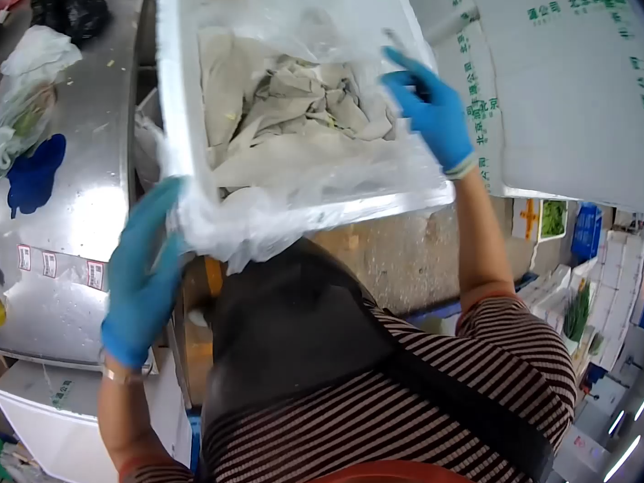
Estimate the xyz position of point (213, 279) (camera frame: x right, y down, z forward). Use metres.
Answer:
(-0.548, 0.198, 1.342)

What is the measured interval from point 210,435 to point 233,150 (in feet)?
1.623

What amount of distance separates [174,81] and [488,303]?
1.538ft

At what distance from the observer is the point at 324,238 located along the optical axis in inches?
58.90

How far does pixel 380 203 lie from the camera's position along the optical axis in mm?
403

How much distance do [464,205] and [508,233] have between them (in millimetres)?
2137

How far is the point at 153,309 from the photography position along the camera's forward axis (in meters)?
0.201

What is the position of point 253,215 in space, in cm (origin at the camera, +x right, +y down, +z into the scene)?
(-8.5, -3.2, 33.8)

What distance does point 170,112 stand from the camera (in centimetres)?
29.6

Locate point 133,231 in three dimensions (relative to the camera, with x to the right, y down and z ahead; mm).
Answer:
(-162, -9, 203)

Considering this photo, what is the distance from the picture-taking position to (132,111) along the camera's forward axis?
1.591 feet

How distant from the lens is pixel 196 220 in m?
0.332

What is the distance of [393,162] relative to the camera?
0.431m

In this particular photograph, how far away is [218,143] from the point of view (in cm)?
55.6

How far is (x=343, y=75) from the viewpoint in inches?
23.07
